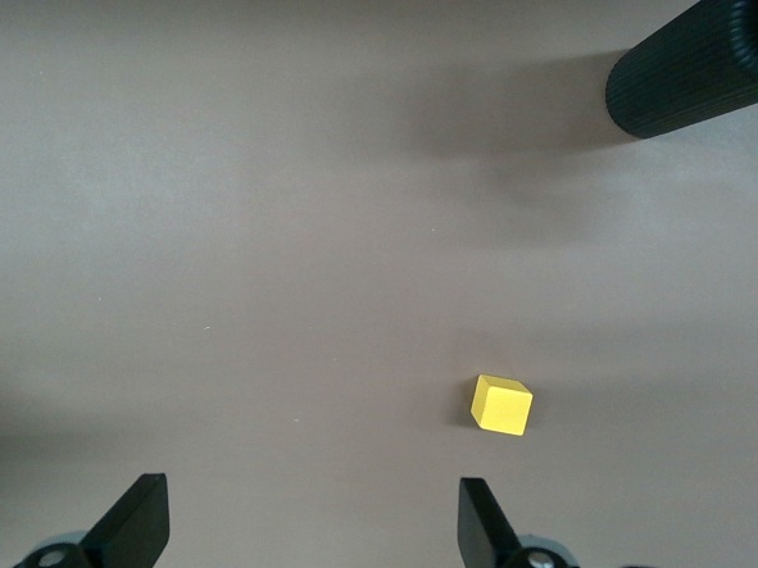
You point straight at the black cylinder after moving 28.9 centimeters to the right and 22.1 centimeters up.
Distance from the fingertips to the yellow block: 41.3 centimeters.
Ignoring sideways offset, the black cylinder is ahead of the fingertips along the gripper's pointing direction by 25.6 centimeters.
